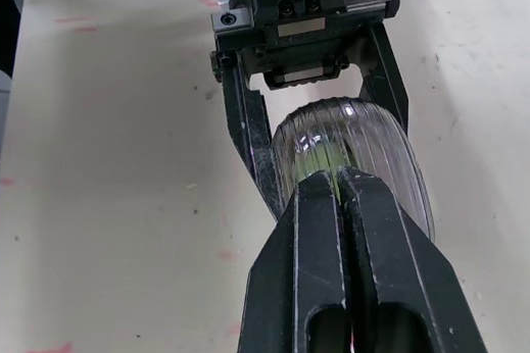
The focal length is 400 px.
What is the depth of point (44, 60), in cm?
25.0
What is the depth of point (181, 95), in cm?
24.0
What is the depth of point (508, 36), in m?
0.27
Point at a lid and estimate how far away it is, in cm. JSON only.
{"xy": [363, 156], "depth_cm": 12.0}
